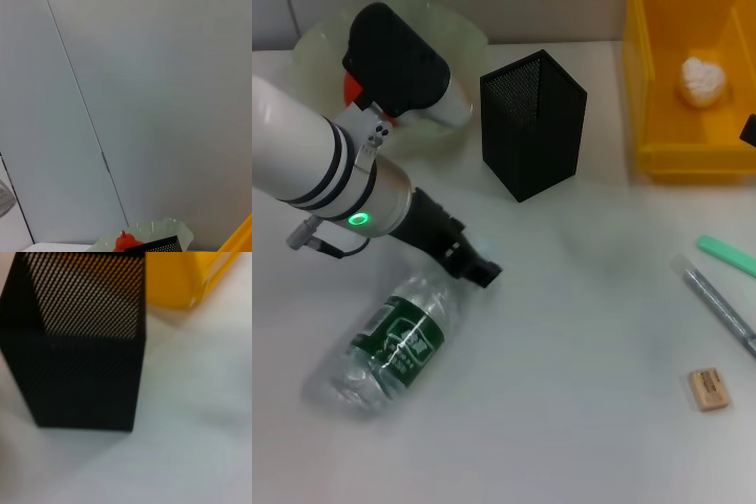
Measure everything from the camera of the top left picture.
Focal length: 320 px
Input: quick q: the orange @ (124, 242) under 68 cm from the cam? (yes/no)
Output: Yes.
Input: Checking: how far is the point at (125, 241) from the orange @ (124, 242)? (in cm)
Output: 0.2 cm.
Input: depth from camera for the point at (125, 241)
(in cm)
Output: 52.6 cm.
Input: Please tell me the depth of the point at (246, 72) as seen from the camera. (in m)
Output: 0.446 m.
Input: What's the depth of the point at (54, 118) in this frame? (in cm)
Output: 76.9 cm.
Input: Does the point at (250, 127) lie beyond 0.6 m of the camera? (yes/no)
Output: No.
